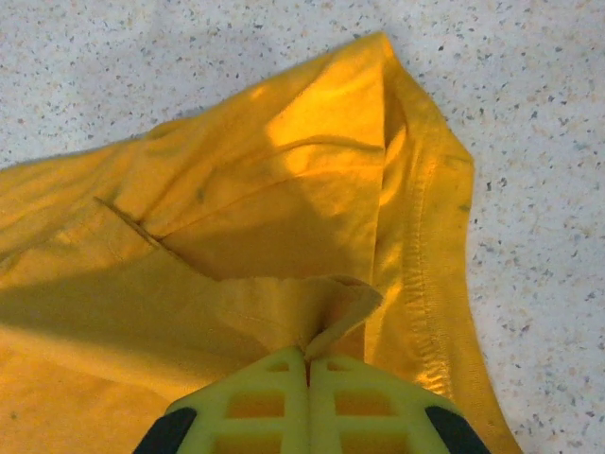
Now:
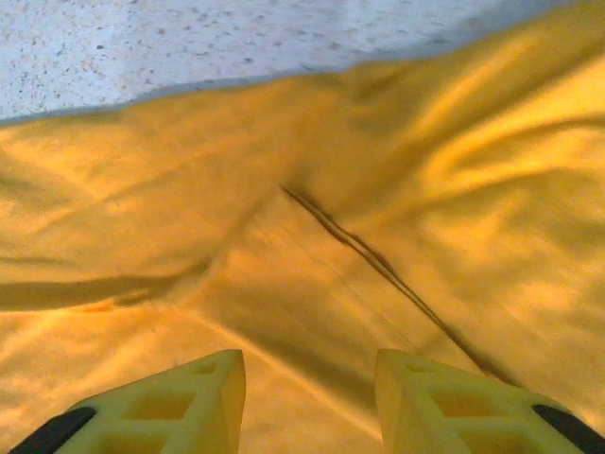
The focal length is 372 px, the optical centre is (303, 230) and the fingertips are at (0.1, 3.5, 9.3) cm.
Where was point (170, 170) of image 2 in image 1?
[9, 223]
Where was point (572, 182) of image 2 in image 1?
[311, 186]
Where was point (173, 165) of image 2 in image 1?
[12, 218]
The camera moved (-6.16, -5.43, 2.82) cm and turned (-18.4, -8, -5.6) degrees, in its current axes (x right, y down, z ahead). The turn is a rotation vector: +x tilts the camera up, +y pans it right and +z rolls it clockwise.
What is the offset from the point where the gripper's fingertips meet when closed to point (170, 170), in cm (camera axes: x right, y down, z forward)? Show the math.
In image 1: (9, 223)
Lens distortion: small
With the camera's turn undone = (9, 223) rotated by (18.4, 8, 5.6) degrees = (77, 79)
Parallax in x = 77 - 170 = -93 px
Pixels from centre = 77 - 303 = -226 px
Depth = (focal length * move right - pixels from centre * move ahead) / parallax = (372 * (-6.16) - (-226) * 2.82) / (-93) = (-2291.52 - (-637.32)) / (-93) = -1654.2 / (-93) = 17.8 cm
Right of the camera = (x - centre x) * depth / focal length = (170 - 303) * 17.8 / 372 = -6.4 cm
Down from the camera = (y - centre y) * depth / focal length = (170 - 230) * 17.8 / 372 = -2.9 cm
From the fingertips = (right, down, depth) - fingertips = (-6.4, -2.9, 17.8) - (0.1, 3.5, 9.3) = (-6.5, -6.4, 8.5) cm
Between the fingers? no
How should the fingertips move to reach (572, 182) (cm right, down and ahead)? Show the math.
In image 1: (311, 186)
Lens distortion: small
With the camera's turn undone = (311, 186) rotated by (18.4, 8, 5.6) degrees = (378, 58)
Parallax in x = 378 - 572 = -194 px
Pixels from centre = 378 - 303 = 75 px
Depth = (focal length * move right - pixels from centre * move ahead) / parallax = (372 * (-6.16) - 75 * 2.82) / (-194) = (-2291.52 - 211.5) / (-194) = -2503.02 / (-194) = 12.9 cm
Right of the camera ≈ 9.5 cm
Down from the camera ≈ -1.7 cm
From the fingertips = (right, down, depth) - fingertips = (9.5, -1.7, 12.9) - (0.1, 3.5, 9.3) = (9.4, -5.2, 3.6) cm
Between the fingers? no
